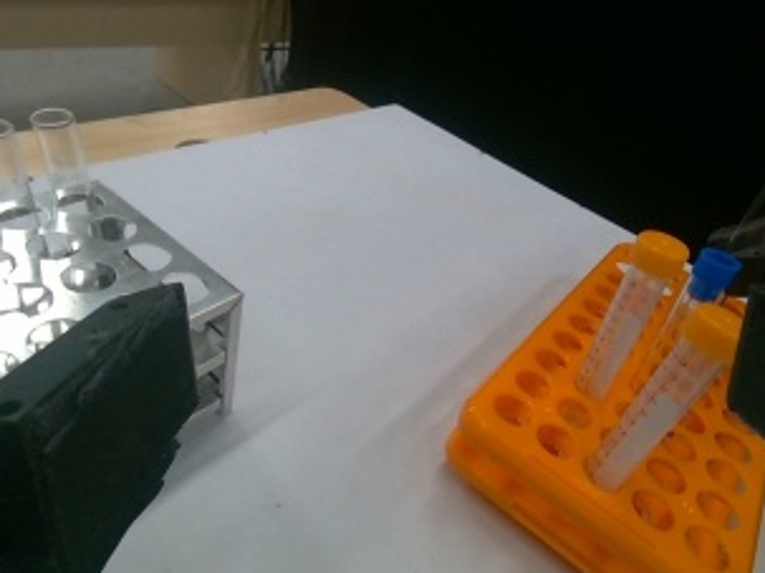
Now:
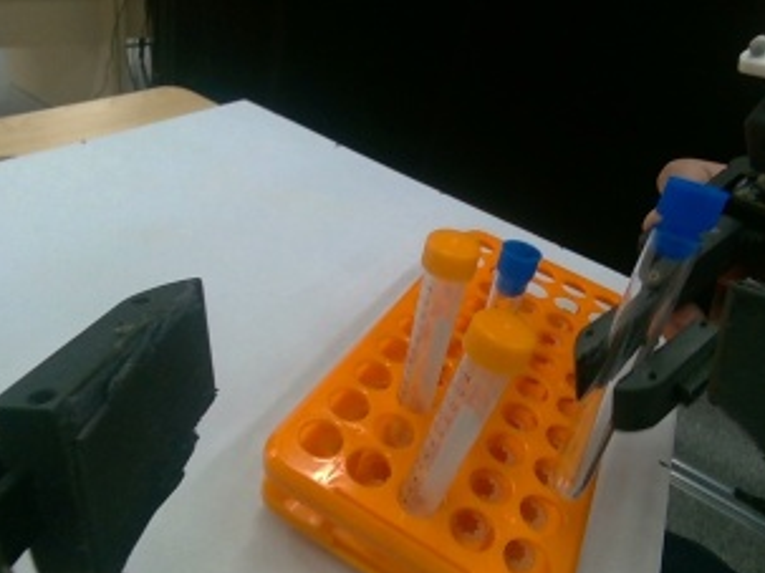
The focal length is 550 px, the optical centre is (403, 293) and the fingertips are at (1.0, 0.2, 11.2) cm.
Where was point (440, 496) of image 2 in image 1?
[624, 475]
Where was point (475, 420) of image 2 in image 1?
[673, 408]
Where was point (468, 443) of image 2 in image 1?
[662, 429]
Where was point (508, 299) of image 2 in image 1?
[697, 302]
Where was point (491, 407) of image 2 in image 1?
[691, 397]
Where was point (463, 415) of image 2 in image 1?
[660, 402]
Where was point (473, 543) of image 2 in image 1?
[651, 524]
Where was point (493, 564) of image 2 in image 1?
[675, 543]
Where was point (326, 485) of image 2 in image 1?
[520, 449]
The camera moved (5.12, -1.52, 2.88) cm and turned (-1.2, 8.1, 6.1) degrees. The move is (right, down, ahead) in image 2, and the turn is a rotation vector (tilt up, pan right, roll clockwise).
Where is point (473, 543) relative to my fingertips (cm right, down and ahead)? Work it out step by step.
Match in image 1: (651, 524)
Lens distortion: small
Without the rotation = (651, 524) rotated by (1.2, -8.1, -6.1) degrees = (582, 477)
Disparity in x = 582 - 473 = 109 px
Pixels from centre = 582 - 403 = 179 px
Depth = (focal length × move right - pixels from centre × move ahead) / disparity = (550 × 5.12 - 179 × 2.88) / 109 = (2816 - 515.52) / 109 = 2300.48 / 109 = 21.1 cm
Right of the camera = (x - centre x) × depth / focal length = (473 - 403) × 21.1 / 550 = 2.7 cm
Down from the camera = (y - centre y) × depth / focal length = (543 - 293) × 21.1 / 550 = 9.6 cm
Offset = (right, down, depth) - fingertips = (2.7, 9.6, 21.1) - (1.0, 0.2, 11.2) = (1.7, 9.4, 9.9) cm
Between the fingers? no
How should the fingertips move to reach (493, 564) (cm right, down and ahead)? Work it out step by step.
Match in image 1: (675, 543)
Lens distortion: small
Without the rotation = (675, 543) rotated by (1.2, -8.1, -6.1) degrees = (604, 491)
Disparity in x = 604 - 493 = 111 px
Pixels from centre = 604 - 403 = 201 px
Depth = (focal length × move right - pixels from centre × move ahead) / disparity = (550 × 5.12 - 201 × 2.88) / 111 = (2816 - 578.88) / 111 = 2237.12 / 111 = 20.2 cm
Right of the camera = (x - centre x) × depth / focal length = (493 - 403) × 20.2 / 550 = 3.3 cm
Down from the camera = (y - centre y) × depth / focal length = (564 - 293) × 20.2 / 550 = 10.0 cm
Offset = (right, down, depth) - fingertips = (3.3, 10.0, 20.2) - (1.0, 0.2, 11.2) = (2.3, 9.8, 9.0) cm
Between the fingers? no
